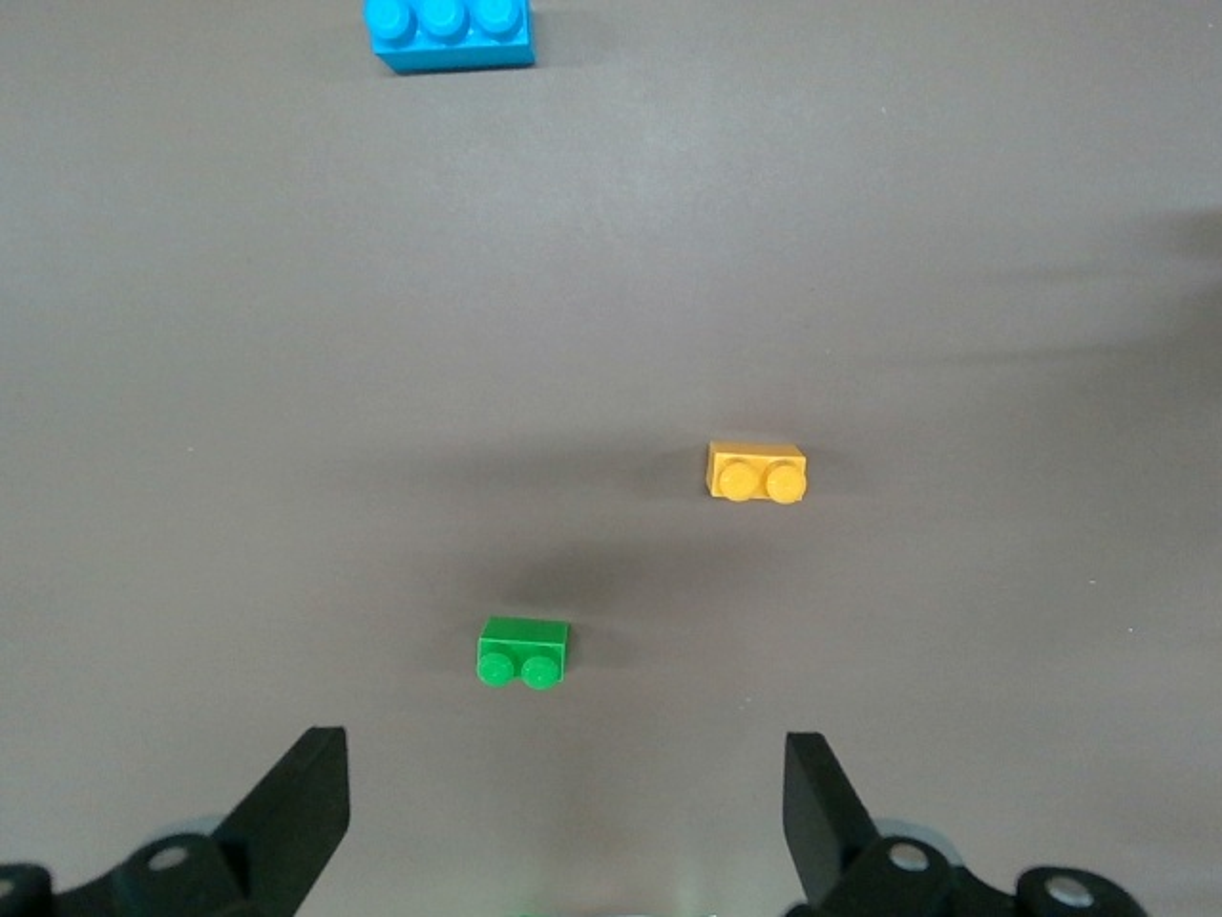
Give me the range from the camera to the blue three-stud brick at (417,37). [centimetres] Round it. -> 43 cm
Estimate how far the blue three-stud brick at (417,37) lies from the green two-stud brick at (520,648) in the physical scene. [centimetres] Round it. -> 40 cm
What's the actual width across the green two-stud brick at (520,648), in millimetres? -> 45 mm
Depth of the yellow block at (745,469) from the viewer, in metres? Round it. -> 0.49 m
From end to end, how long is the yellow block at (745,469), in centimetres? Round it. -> 6 cm
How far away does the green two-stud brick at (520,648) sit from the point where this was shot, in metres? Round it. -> 0.53 m
